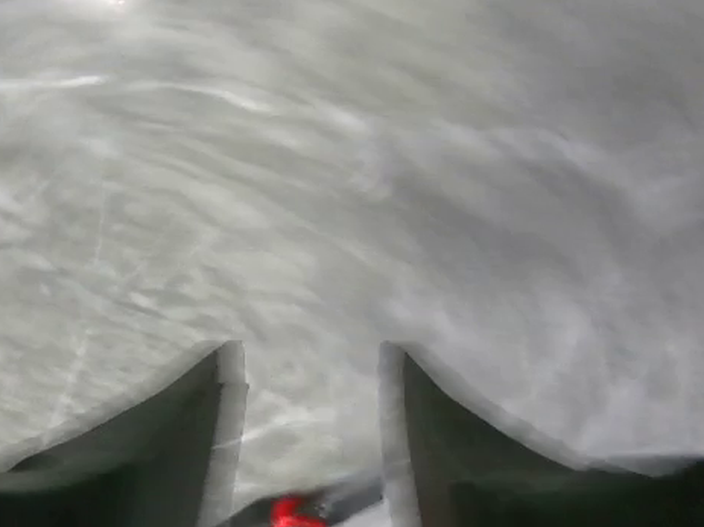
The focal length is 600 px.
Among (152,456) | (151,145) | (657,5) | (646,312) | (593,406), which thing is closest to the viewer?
(152,456)

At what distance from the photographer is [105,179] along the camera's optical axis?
187 millimetres

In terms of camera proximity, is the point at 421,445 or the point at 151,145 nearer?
the point at 421,445

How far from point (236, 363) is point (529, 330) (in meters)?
0.112

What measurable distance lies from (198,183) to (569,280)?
5.01 inches

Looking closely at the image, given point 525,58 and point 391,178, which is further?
point 391,178

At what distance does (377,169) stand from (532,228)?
0.054 metres

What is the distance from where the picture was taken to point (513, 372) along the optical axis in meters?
0.232

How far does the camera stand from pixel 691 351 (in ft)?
0.731

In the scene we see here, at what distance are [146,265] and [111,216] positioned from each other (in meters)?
0.021

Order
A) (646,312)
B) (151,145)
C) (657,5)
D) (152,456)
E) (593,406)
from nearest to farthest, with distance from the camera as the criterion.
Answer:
(152,456) → (657,5) → (151,145) → (646,312) → (593,406)

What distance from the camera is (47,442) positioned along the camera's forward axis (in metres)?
0.268

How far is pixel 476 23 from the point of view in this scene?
0.158 meters

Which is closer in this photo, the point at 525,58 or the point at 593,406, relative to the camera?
the point at 525,58

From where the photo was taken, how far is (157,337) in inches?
8.92

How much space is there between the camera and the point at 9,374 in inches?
9.52

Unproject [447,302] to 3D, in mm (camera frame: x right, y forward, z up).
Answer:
(34, 213, -14)

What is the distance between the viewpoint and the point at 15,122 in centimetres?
17.7

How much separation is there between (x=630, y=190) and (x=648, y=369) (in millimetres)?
82

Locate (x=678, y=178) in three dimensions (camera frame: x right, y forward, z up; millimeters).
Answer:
(98, 182, 25)

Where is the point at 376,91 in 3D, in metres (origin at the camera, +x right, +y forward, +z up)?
(0.007, 0.169, 0.048)

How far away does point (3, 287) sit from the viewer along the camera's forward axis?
21.4 centimetres

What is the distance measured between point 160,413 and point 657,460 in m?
0.242
